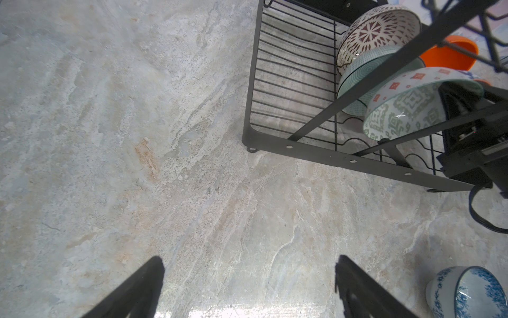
For the grey-green patterned bowl seen at [374, 56] versus the dish rack seen at [325, 140] in the camera frame, the vertical direction is up.
In the image, the sideways direction away from the dish rack seen at [325, 140] for the gripper is left.
Looking at the gripper, you'd find the grey-green patterned bowl seen at [374, 56] off to the right in this shot.
